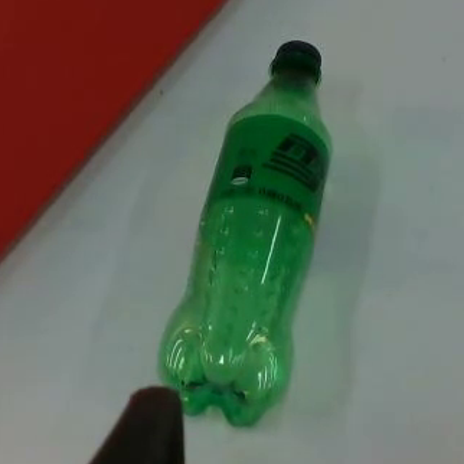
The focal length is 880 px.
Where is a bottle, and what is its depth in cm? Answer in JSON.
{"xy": [226, 343], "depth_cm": 40.1}
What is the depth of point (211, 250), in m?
0.433
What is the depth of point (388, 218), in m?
0.500
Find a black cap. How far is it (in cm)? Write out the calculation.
Pixel: (297, 55)
Opposite edges: (276, 55), (321, 64)
Apparent size = sqrt((321 - 276)^2 + (64 - 55)^2) = 46 px
Actual size ≈ 2.8 cm
Distance from the camera = focal length * actual size / apparent size = 880 * 2.8 / 46 = 53.6 cm
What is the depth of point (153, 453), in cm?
9.4
